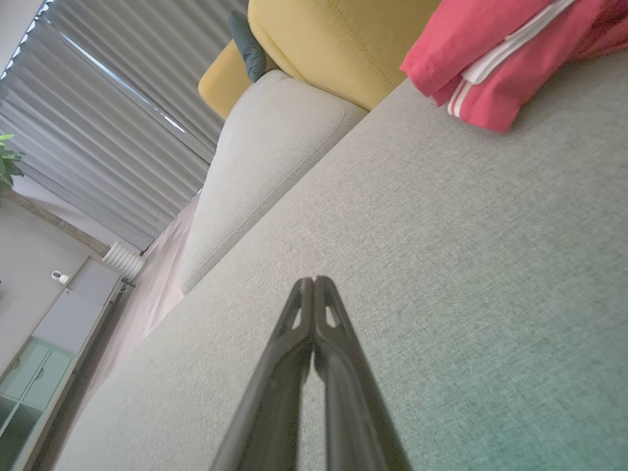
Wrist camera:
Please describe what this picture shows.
A tilted view from behind a gripper shows a grey sofa with yellow backrests and a folded red garment on it, with a grey curtain or blind, a cabinet and a bit of a plant in the background.
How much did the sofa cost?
I can't tell the sofa's price from a photo.
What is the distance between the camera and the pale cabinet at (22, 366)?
Around 192.9 cm
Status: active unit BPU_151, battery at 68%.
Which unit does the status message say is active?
The active unit is BPU_151.
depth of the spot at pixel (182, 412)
Around 26.0 cm
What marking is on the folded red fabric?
White stripes
